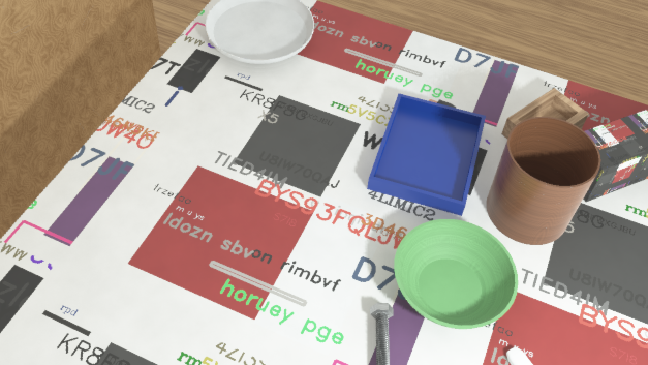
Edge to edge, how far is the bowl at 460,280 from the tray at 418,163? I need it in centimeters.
3 cm
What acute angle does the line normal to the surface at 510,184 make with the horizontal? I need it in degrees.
1 deg
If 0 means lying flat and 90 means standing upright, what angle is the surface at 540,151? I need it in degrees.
89 deg
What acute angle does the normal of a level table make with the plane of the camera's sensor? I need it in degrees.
53 deg
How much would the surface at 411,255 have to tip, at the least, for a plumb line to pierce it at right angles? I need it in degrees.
50 deg
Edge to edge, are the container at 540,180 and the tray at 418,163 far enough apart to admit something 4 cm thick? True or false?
False
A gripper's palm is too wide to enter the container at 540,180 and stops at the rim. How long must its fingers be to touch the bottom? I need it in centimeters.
10 cm
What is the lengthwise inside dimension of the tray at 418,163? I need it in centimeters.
12 cm
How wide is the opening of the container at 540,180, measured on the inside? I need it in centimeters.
8 cm
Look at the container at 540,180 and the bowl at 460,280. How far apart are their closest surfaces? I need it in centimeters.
3 cm
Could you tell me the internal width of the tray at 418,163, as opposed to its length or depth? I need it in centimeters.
10 cm
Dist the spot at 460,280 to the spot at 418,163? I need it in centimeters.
15 cm
